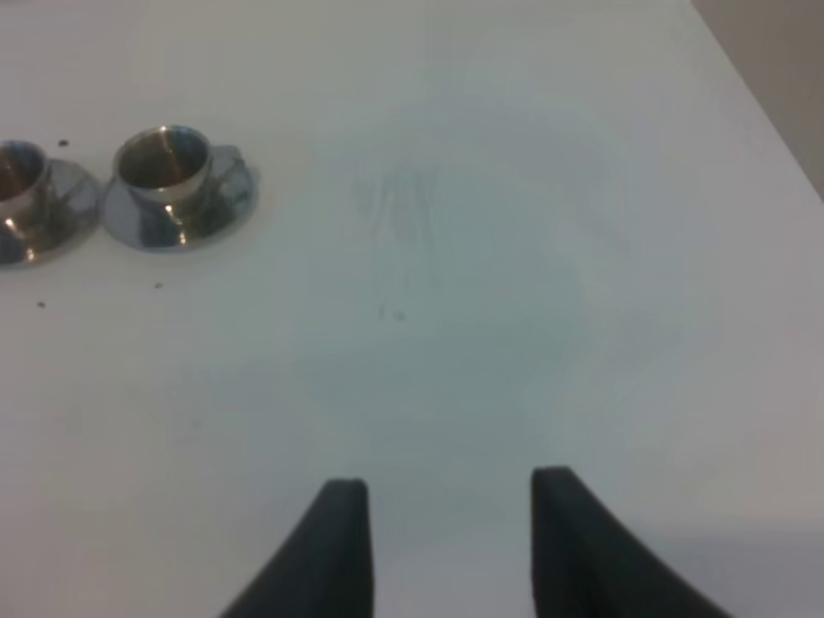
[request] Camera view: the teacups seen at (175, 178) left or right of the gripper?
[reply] Left for the teacups seen at (175, 178).
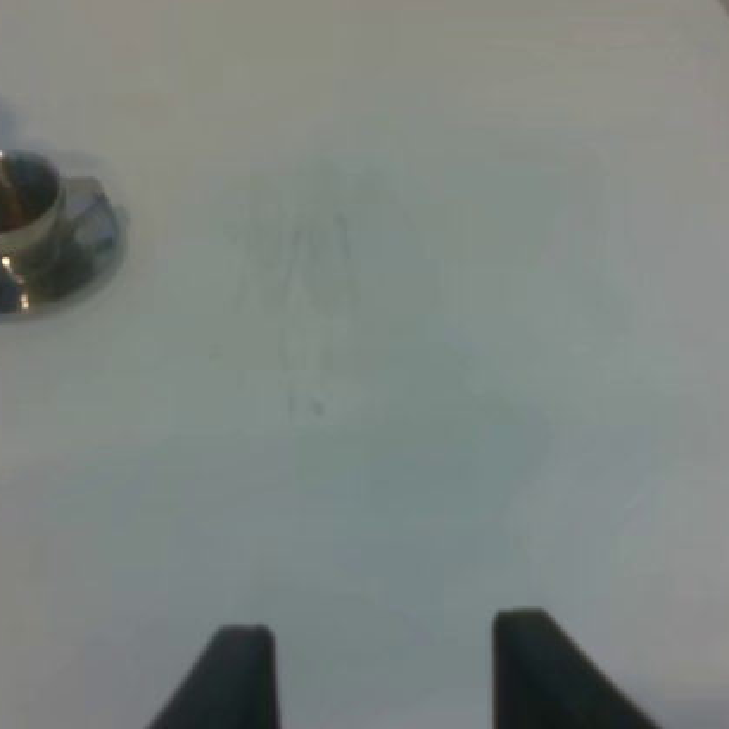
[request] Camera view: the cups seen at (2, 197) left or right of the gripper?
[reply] Left for the cups seen at (2, 197).
